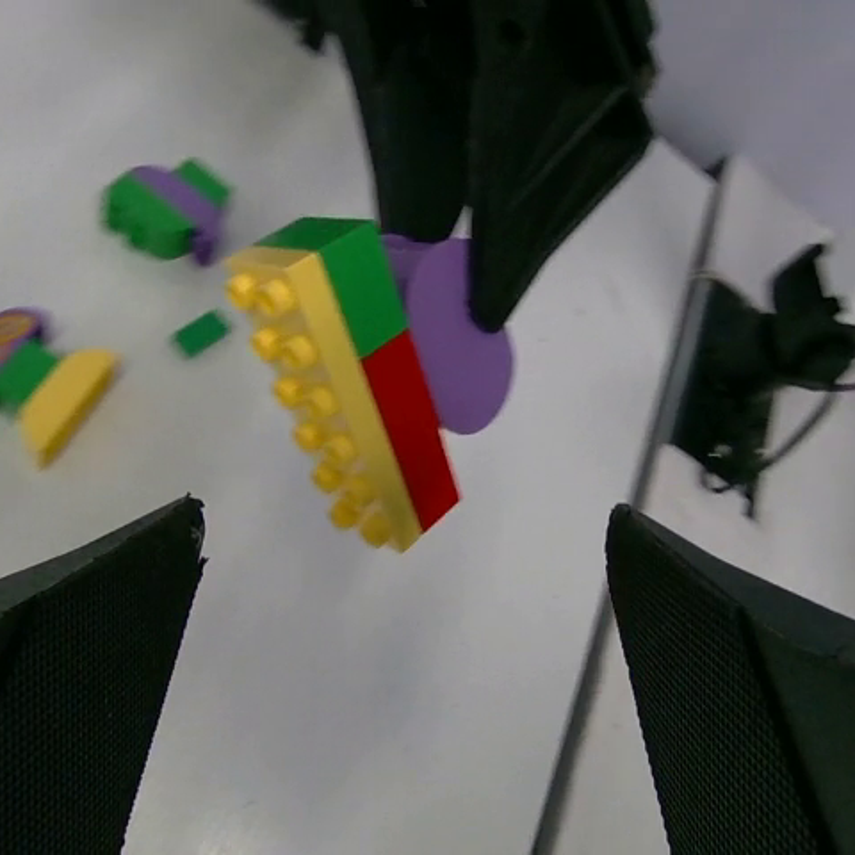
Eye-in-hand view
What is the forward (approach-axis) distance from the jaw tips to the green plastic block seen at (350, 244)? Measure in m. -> Approximately 0.052 metres
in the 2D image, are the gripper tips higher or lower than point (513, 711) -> Higher
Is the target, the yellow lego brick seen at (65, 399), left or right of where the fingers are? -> Left
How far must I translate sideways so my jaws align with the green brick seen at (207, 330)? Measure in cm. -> Left 12.9 centimetres
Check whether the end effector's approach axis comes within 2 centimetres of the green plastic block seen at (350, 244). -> No
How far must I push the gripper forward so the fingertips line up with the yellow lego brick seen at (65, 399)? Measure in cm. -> Approximately 14.7 centimetres
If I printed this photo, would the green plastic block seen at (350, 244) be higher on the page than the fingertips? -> Yes
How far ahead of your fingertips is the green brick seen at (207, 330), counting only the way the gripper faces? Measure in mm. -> Approximately 227 millimetres
